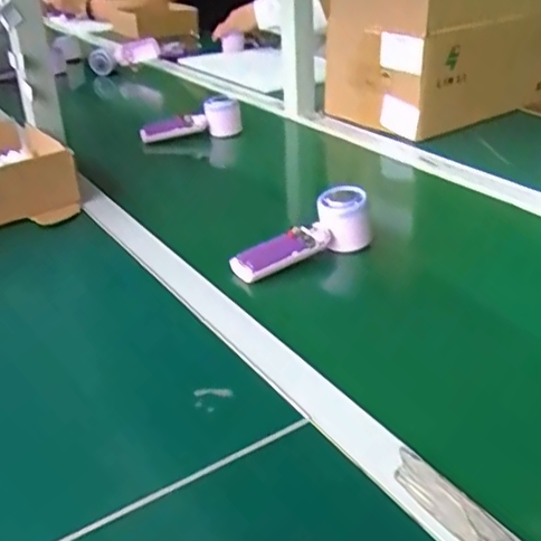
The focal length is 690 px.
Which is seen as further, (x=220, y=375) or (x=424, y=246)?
(x=220, y=375)

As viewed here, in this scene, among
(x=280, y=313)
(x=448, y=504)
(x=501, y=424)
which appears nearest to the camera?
(x=448, y=504)

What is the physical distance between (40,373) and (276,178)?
578mm

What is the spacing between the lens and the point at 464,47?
1.016 m

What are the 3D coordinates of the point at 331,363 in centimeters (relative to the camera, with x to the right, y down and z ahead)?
(6.9, 10.6, 78.5)

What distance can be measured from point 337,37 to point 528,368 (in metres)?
0.613

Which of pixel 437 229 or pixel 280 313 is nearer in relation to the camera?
pixel 280 313

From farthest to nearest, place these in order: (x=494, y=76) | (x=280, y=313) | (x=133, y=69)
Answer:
(x=133, y=69) → (x=494, y=76) → (x=280, y=313)

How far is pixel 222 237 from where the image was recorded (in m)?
1.341

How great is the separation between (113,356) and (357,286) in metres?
0.427

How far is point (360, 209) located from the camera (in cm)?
73.7

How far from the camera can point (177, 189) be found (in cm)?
120.2

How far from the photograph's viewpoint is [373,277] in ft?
2.549

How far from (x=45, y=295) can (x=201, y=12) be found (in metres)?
1.522

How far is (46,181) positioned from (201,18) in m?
1.481

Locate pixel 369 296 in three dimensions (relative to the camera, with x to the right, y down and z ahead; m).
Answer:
(0.112, 0.030, 0.781)

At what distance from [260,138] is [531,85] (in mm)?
474

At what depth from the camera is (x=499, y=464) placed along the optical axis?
0.865 meters

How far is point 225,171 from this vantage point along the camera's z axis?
1216 mm

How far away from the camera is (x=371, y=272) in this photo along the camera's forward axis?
0.774 m

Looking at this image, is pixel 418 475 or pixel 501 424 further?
pixel 501 424

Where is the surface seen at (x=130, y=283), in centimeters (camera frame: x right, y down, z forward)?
(-19.6, 1.8, 97.2)

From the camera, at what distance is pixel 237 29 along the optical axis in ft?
5.552
